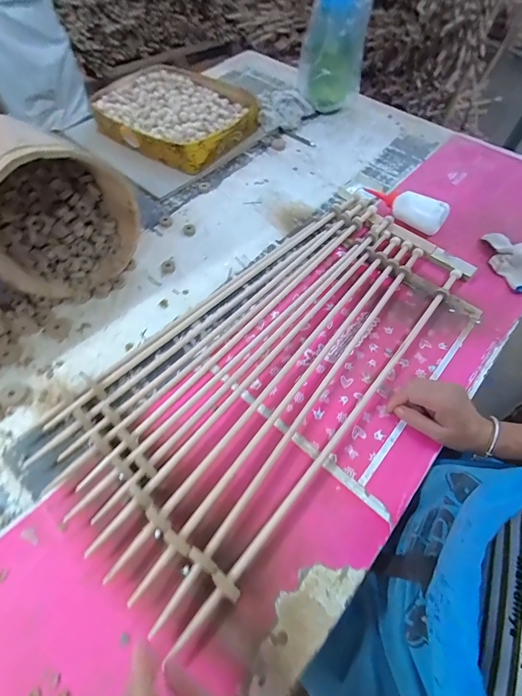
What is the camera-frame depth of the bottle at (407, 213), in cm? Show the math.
Edge pixels: (363, 188), (447, 217)
Actual span parallel to the image plane ~ 18.5 cm
Span in the image = sqrt((447 - 363)**2 + (217 - 188)**2) = 89 px
Focal length ~ 330 px
Distance = focal length * actual span / span in the image = 330 * 18.5 / 89 = 68.6 cm
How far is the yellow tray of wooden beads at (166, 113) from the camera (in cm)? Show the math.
Edge pixels: (104, 87), (241, 142)
Actual span parallel to the image plane ~ 37.9 cm
Span in the image = sqrt((241 - 104)**2 + (142 - 87)**2) = 148 px
Distance = focal length * actual span / span in the image = 330 * 37.9 / 148 = 84.5 cm
